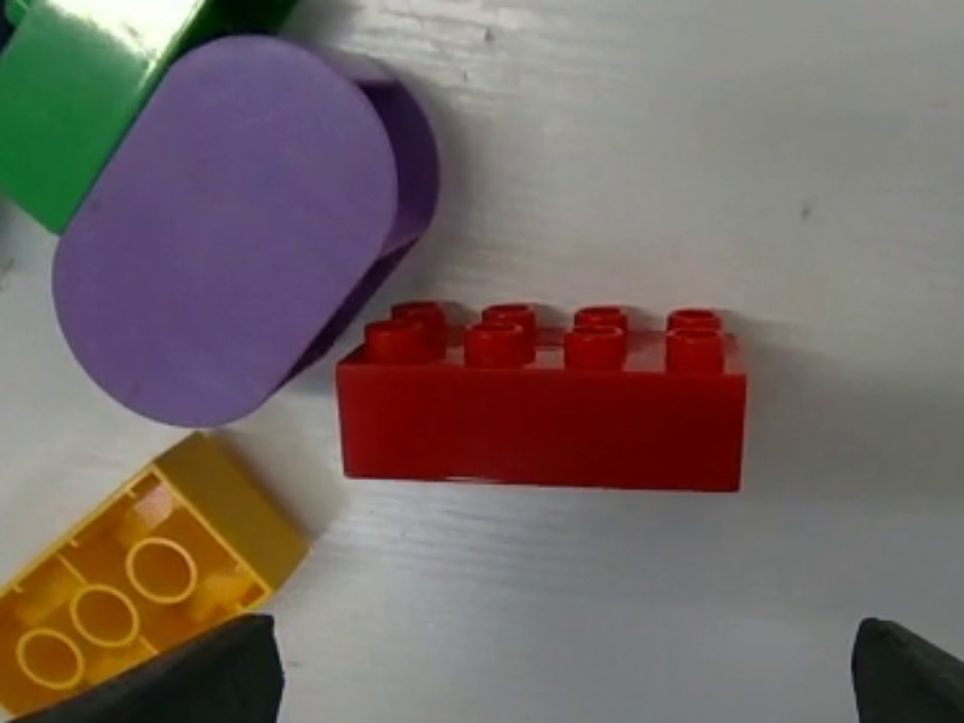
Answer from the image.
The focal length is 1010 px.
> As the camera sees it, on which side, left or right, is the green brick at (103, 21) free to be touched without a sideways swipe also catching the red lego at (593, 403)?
left
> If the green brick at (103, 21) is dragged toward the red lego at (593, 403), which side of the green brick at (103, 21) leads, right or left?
right
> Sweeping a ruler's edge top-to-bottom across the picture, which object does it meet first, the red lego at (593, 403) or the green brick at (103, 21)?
the green brick
